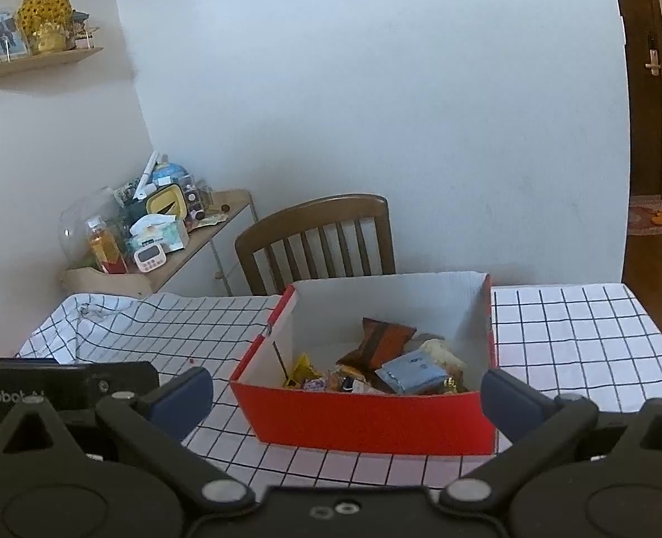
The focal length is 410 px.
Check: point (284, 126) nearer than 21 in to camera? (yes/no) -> no
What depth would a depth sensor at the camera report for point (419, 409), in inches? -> Point (419, 409) sits about 14.3 in away.
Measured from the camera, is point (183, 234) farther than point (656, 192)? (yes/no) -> no
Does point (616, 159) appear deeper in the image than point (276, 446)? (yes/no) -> yes
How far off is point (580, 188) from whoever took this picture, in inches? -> Approximately 44.2 in.
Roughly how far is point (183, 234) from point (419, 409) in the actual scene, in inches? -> Estimated: 36.1 in.
